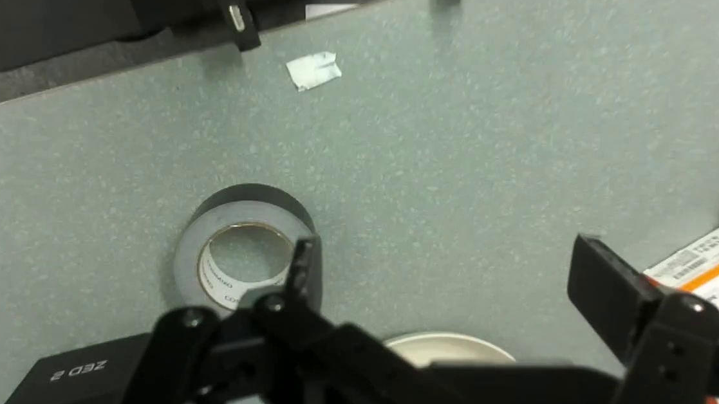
Question: I'd like the distance from the camera to the spot at <91, 138>. In cm, please. Just the number.
Answer: 38.6

Question: Let me know the depth of the spot at <541, 320>. In cm, please. Just the number.
Answer: 50.3

Question: camera to the spot at <582, 30> distance pls
In cm, please. Just the number.
Answer: 40.8

Question: If I'm looking through this camera, how far away is the spot at <636, 163>? In cm, please. Just the number.
Answer: 45.6

